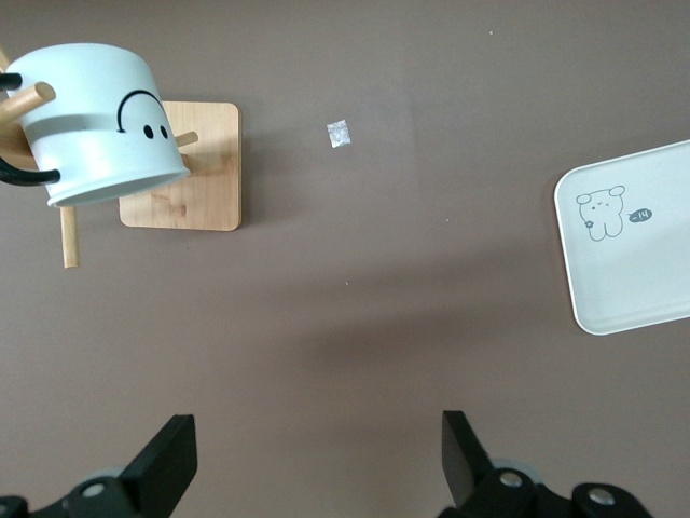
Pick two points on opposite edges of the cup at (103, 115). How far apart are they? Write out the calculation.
Physical size ≈ 8.5 cm
Edges: (29, 143), (158, 96)
Apparent size = √((158 − 29)² + (143 − 96)²) = 137 px
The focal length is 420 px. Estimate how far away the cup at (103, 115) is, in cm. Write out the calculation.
Depth = focal length × physical size ÷ apparent size = 420 × 8.5 ÷ 137 = 26.1 cm
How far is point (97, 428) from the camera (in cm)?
60.9
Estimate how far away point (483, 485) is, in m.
0.105
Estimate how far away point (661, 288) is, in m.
0.529
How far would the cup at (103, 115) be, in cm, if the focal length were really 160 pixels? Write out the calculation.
Depth = focal length × physical size ÷ apparent size = 160 × 8.5 ÷ 137 = 9.9 cm
